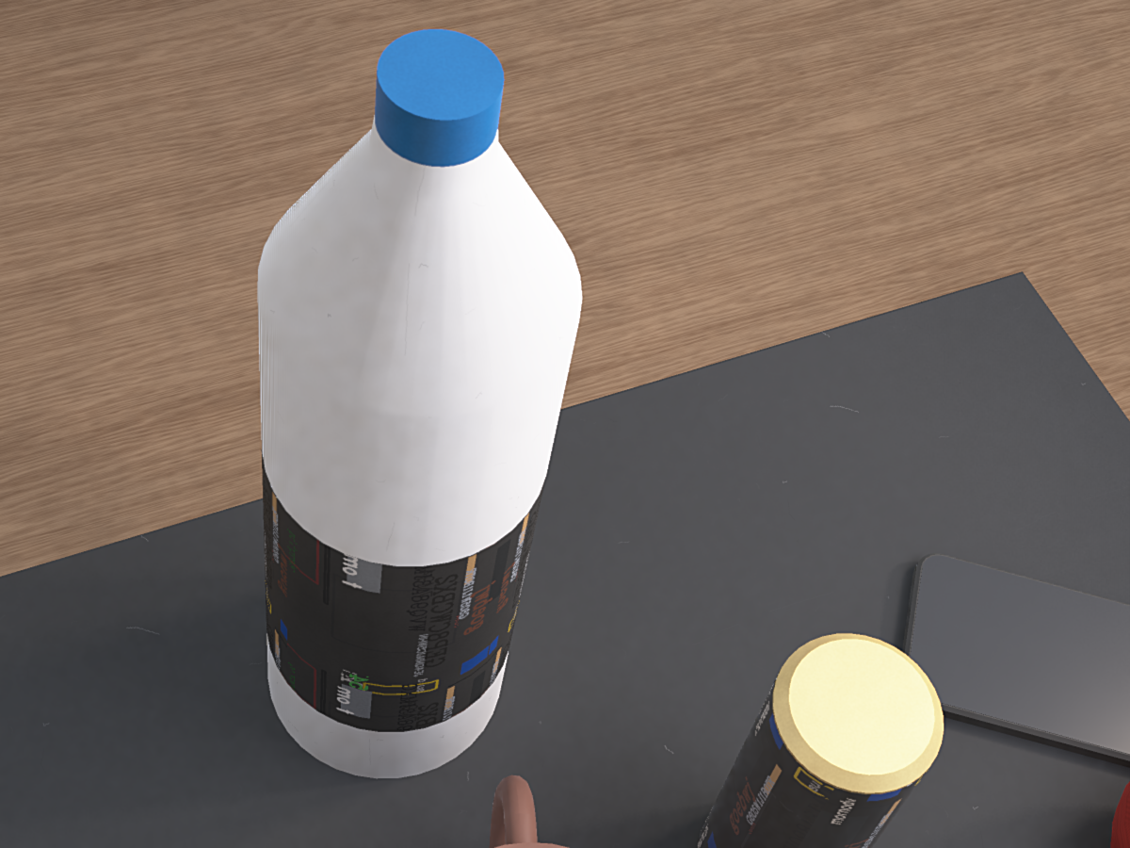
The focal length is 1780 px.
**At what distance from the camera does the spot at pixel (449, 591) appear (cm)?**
54.0

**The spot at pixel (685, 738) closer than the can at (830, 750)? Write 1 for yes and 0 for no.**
0

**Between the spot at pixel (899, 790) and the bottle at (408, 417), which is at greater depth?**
spot at pixel (899, 790)

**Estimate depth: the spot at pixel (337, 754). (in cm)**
63.7

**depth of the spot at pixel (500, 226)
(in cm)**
44.4

